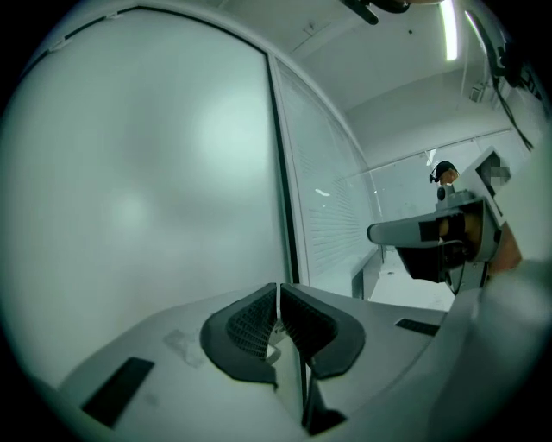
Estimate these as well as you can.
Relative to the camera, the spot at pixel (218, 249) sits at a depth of 20 centimeters.
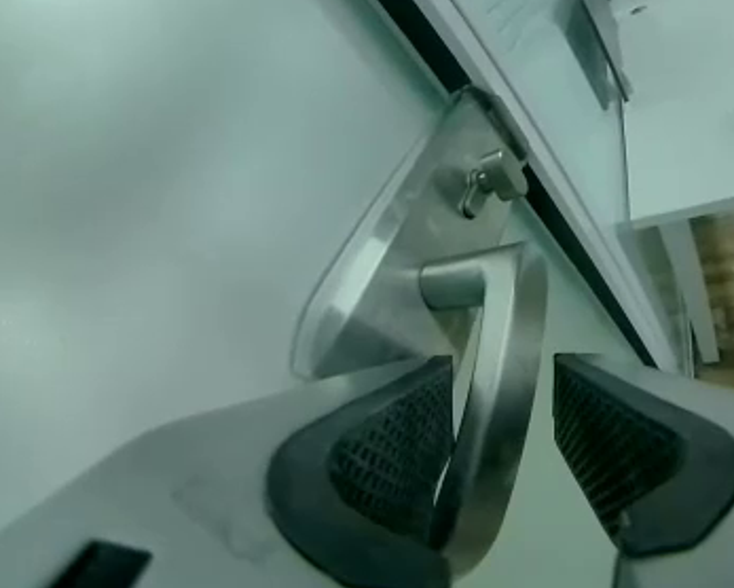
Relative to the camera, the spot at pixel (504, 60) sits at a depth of 17 centimeters.
